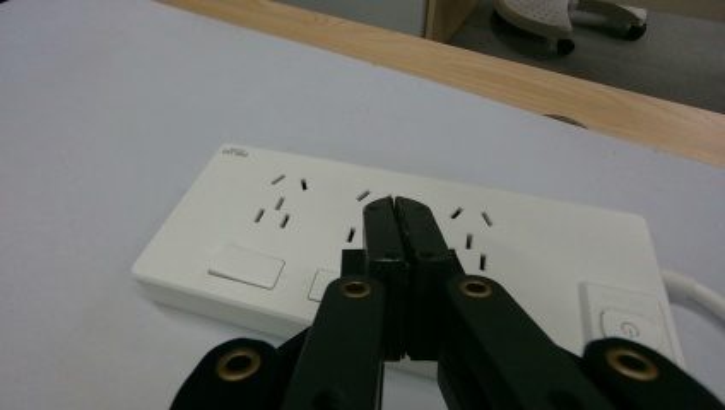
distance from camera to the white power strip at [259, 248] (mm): 159
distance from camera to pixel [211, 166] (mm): 192
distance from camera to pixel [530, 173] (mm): 216
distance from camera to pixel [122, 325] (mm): 164
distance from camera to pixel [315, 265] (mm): 153
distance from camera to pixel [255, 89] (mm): 278
